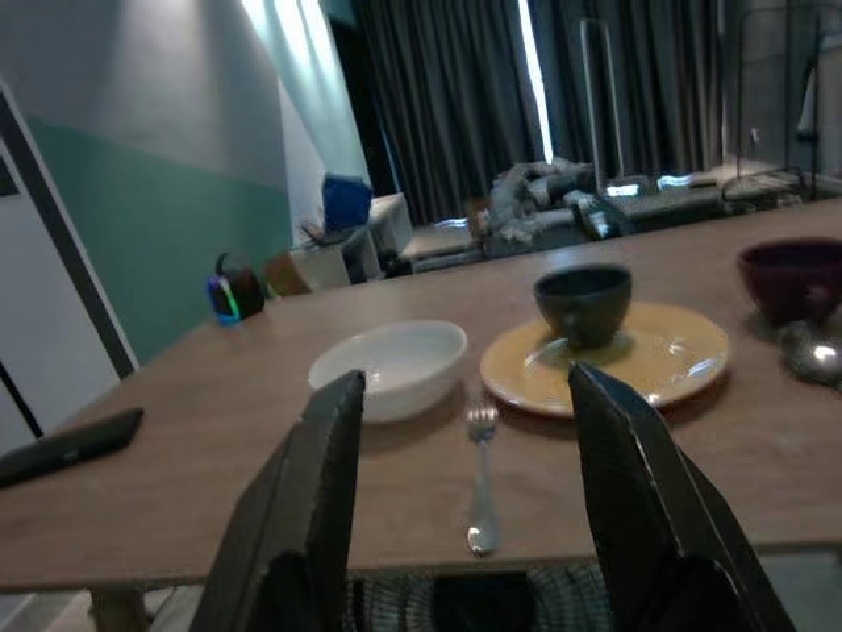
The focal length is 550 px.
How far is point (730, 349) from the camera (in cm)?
47.6
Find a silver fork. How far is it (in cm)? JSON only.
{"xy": [483, 527], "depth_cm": 37.3}
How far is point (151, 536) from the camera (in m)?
0.47
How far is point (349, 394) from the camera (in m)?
0.10
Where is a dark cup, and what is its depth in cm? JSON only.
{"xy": [583, 310], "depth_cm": 51.7}
